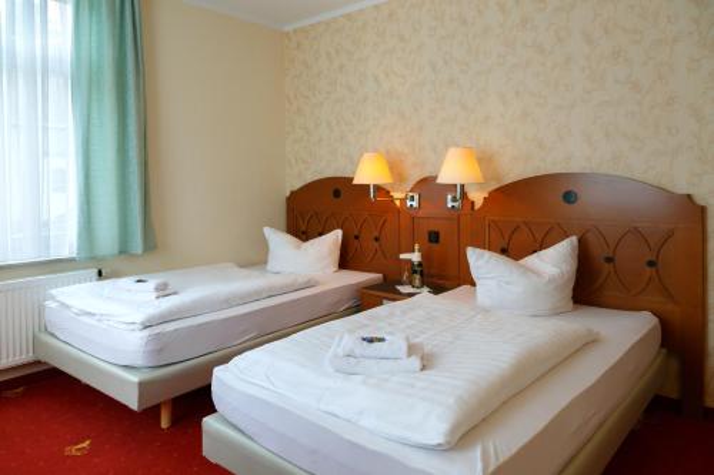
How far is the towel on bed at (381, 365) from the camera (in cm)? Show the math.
Edge pixels: (326, 357), (423, 360)
Actual span ≈ 34.7 cm
Span in the image = √((423 − 326)² + (360 − 357)²) = 97 px
Focal length ≈ 520 px
Distance from the camera = focal length × actual span / span in the image = 520 × 34.7 / 97 = 186.0 cm
